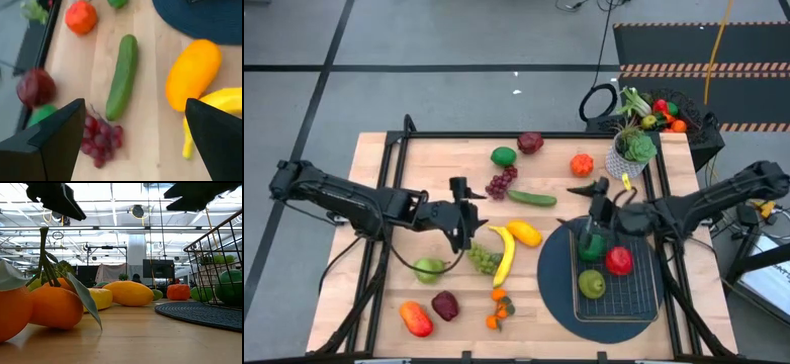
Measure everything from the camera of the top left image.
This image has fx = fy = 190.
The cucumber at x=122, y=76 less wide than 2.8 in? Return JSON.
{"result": true}

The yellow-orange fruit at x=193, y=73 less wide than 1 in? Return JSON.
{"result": false}

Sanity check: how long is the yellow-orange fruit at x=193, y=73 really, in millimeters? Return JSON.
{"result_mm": 105}

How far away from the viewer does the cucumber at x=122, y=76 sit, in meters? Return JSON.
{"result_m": 0.330}

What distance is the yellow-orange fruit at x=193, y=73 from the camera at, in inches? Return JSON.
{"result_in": 10.1}

